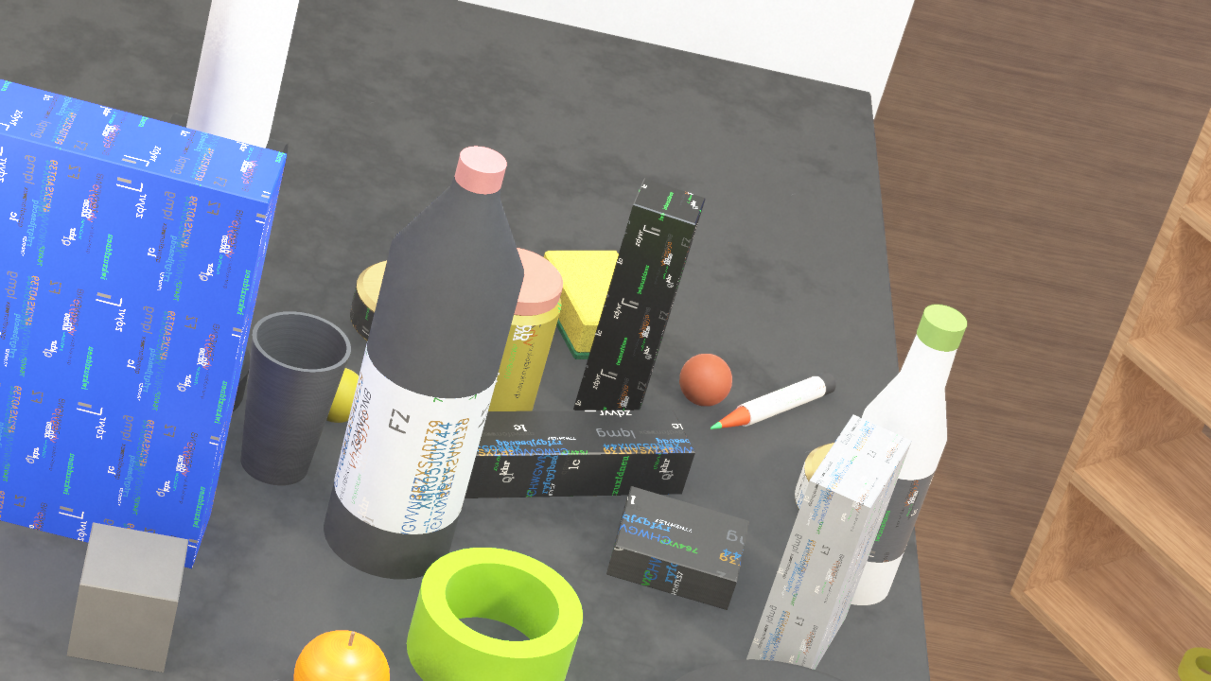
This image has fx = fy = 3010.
Would you say the point at (672, 385) lies more than 1.8 m from where the camera is? Answer in JSON. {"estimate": true}
Camera distance of the block at (128, 597), in m? Answer in JSON. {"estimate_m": 1.86}
How far does the cup at (289, 393) lie from the point of view of this shot, in m? Answer in JSON. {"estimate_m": 2.02}
What's the camera depth reading for the point at (258, 376), in m? Answer in JSON. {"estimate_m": 2.02}
Tell me by how much the point at (829, 96) is farther from the camera than the point at (514, 370). [m] Answer in JSON. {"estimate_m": 0.58}
